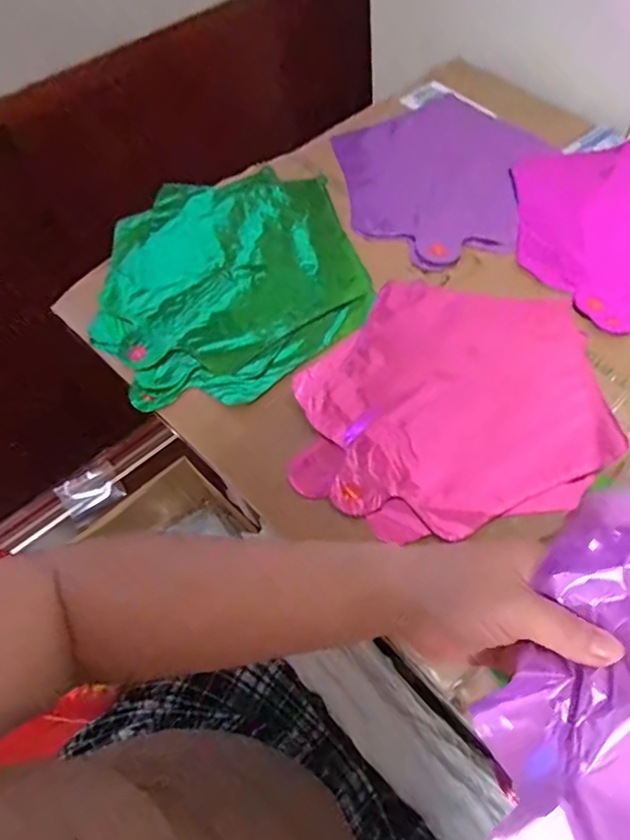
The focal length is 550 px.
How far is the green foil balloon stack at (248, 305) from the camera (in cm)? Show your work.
Edge pixels: (97, 297), (374, 296)
True size ≈ 25.3 cm
Apparent size = √((374 − 97)² + (297 − 296)²) = 277 px
Depth = focal length × true size ÷ apparent size = 550 × 25.3 ÷ 277 = 50.2 cm
